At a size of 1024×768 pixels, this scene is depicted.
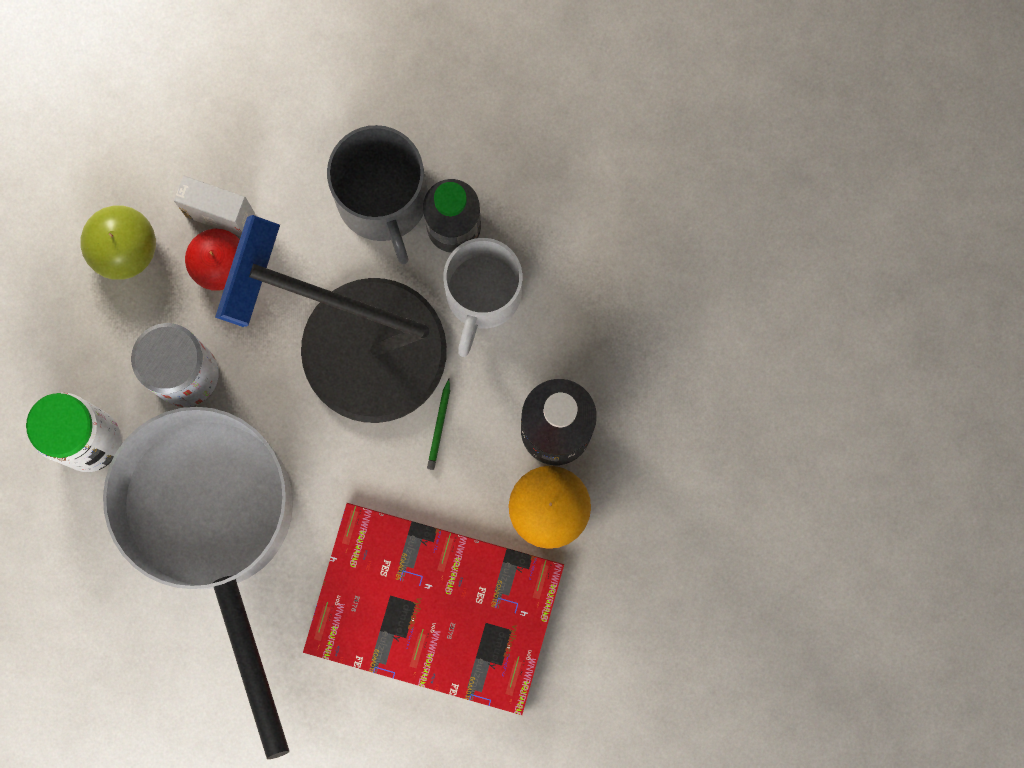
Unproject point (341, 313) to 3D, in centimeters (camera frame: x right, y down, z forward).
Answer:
(-16.7, -6.9, 210.1)

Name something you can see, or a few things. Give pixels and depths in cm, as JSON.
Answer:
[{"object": "bottle", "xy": [451, 214], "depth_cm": 199.8}, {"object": "pot", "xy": [205, 522], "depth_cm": 209.1}]

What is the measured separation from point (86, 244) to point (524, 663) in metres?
0.58

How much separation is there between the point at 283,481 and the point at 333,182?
0.29m

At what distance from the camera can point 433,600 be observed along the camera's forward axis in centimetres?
206.6

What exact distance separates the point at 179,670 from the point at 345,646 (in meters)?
0.16

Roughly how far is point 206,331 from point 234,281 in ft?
1.08

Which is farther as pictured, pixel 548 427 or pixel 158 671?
pixel 158 671

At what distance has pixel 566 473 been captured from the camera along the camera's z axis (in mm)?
2046

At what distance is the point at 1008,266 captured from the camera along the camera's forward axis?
2126 mm

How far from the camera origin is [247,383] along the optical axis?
2111 millimetres

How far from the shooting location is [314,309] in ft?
6.91

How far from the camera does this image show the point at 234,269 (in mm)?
1802

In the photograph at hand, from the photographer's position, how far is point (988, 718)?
2.07 meters

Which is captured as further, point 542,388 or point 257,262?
point 542,388

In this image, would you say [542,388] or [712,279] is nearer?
[542,388]

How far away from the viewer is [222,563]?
2086 millimetres

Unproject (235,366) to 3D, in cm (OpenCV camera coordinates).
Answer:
(-27.2, -1.7, 211.3)
